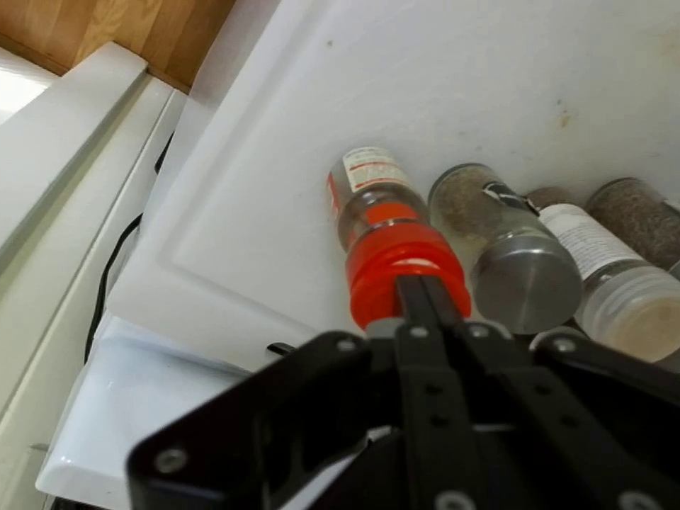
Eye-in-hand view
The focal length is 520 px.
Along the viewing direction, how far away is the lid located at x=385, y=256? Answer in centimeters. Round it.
17
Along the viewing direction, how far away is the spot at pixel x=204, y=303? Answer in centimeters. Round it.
32
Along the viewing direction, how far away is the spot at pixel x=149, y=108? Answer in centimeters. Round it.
96
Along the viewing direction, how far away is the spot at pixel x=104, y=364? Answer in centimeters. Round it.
35
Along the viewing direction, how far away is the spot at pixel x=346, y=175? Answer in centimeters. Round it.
25
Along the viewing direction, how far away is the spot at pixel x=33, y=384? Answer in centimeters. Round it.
40
